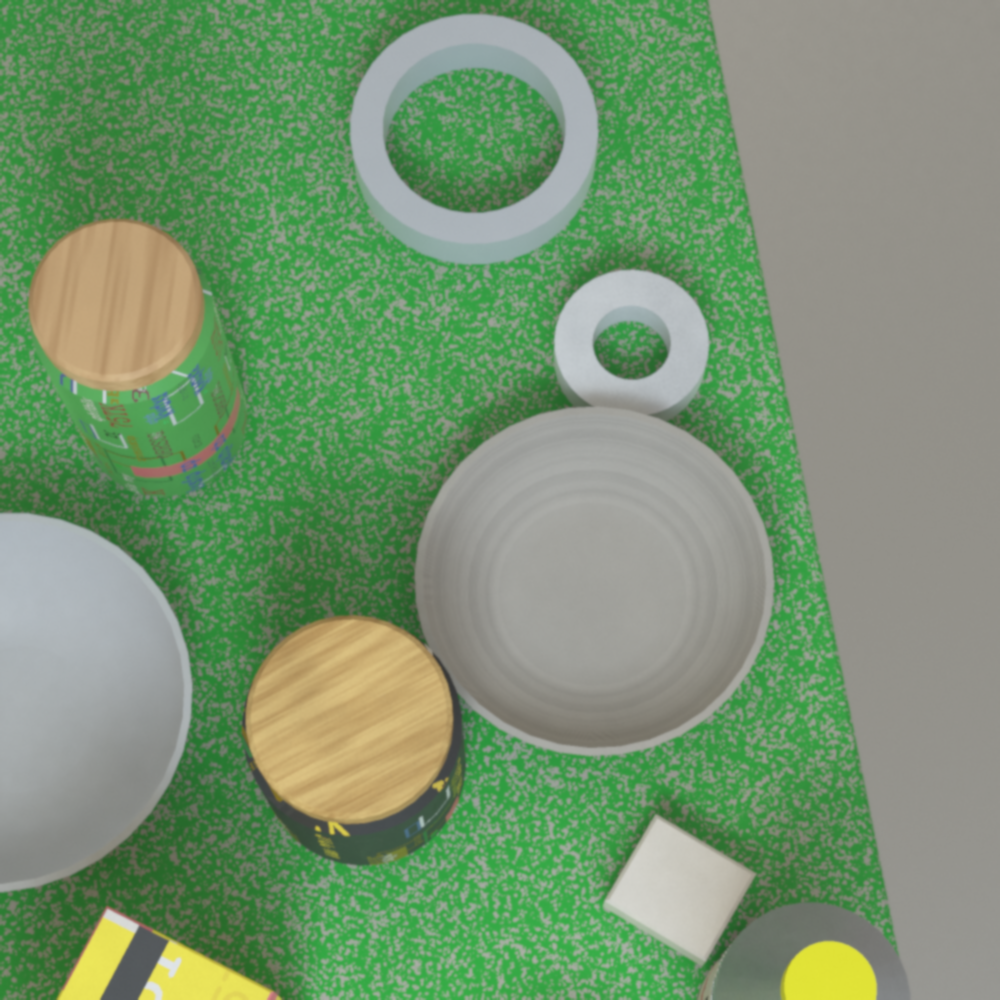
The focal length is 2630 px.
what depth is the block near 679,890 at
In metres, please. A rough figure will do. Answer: I'd estimate 1.01 m.
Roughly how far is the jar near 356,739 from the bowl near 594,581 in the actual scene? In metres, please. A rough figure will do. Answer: approx 0.16 m
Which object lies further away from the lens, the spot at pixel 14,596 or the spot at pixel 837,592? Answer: The more distant is the spot at pixel 837,592.
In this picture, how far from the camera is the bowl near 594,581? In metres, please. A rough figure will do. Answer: Maybe 1.06 m.
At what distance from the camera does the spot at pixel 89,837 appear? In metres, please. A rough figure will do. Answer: About 1.01 m.
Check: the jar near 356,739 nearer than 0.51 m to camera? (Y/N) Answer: N
